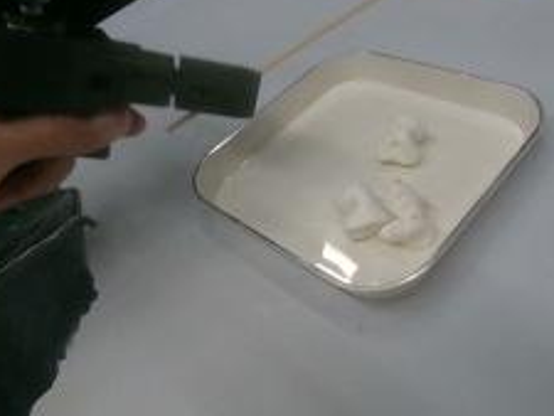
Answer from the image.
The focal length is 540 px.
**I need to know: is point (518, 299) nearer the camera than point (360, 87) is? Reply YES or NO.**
YES

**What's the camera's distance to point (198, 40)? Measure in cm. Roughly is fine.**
47 cm

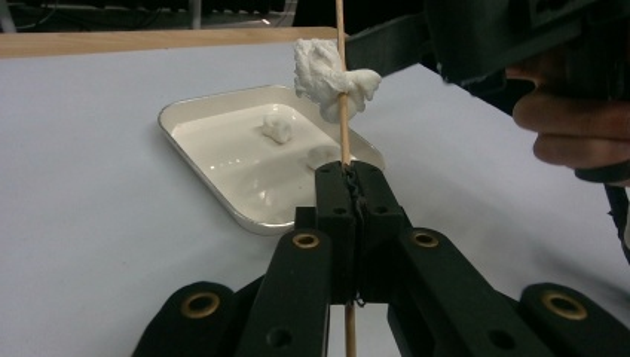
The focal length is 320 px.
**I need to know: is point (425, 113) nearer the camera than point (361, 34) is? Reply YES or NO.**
NO

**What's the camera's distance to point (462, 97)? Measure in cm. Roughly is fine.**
51 cm

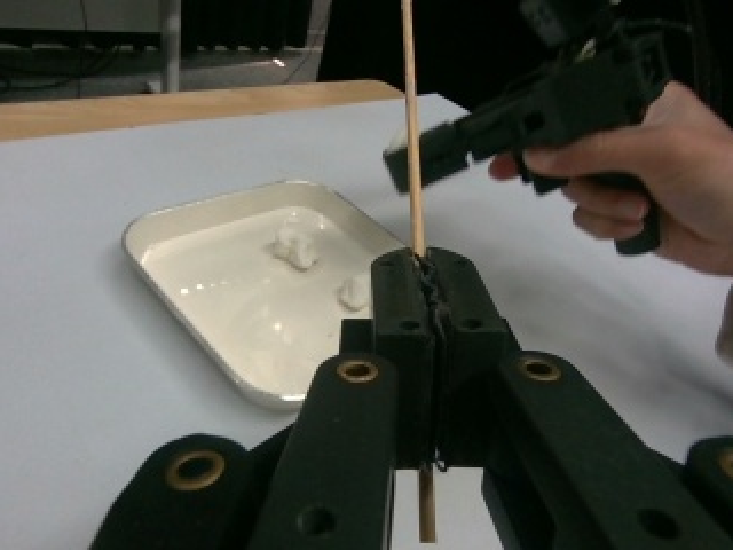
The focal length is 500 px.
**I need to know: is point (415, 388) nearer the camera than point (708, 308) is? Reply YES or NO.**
YES

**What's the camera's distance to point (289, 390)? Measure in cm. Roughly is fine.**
24 cm

